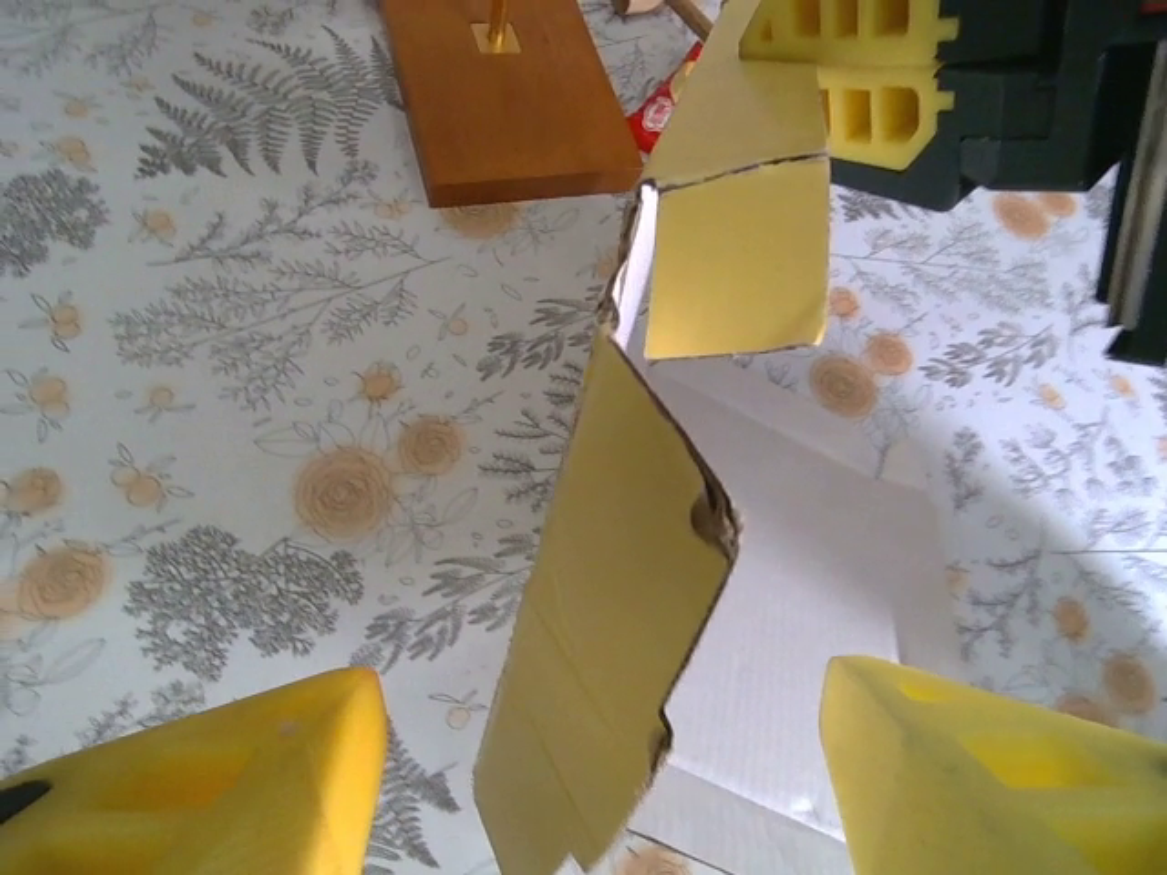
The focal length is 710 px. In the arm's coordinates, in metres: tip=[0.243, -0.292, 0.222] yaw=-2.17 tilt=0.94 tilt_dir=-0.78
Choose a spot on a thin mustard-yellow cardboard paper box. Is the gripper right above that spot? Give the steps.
Thin mustard-yellow cardboard paper box: at (611, 620)
Spot straight below the gripper: (603, 698)
Offset right in the picture ~ -0.001 m
Offset up in the picture ~ 0.009 m
Picture right, in the arm's axes = (cos(yaw), sin(yaw)) = (cos(-2.17), sin(-2.17)) = (-0.564, -0.826)
Picture up, in the arm's axes = (-sin(yaw), cos(yaw)) = (0.826, -0.564)
Move = offset right * picture right + offset up * picture up = -0.001 * (-0.564, -0.826) + 0.009 * (0.826, -0.564) = (0.008, -0.004) m
New position = tip + move = (0.243, -0.292) + (0.008, -0.004) = (0.251, -0.296) m
Distance to move = sqrt(0.008**2 + (-0.004)**2) = 0.009 m
Lined up (within 0.02 m)? 0.009 < 0.02, so yes
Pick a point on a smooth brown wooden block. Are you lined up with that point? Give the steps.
Smooth brown wooden block: at (502, 101)
Spot straight below the gripper: (603, 698)
Offset right in the picture ~ -0.008 m
Offset up in the picture ~ 0.331 m
Picture right, in the arm's axes = (cos(yaw), sin(yaw)) = (cos(-2.17), sin(-2.17)) = (-0.564, -0.826)
Picture up, in the arm's axes = (-sin(yaw), cos(yaw)) = (0.826, -0.564)
Move = offset right * picture right + offset up * picture up = -0.008 * (-0.564, -0.826) + 0.331 * (0.826, -0.564) = (0.278, -0.180) m
New position = tip + move = (0.243, -0.292) + (0.278, -0.180) = (0.521, -0.472) m
Distance to move = sqrt(0.278**2 + (-0.180)**2) = 0.331 m
Lined up (within 0.02 m)? 0.331 >= 0.02, so no
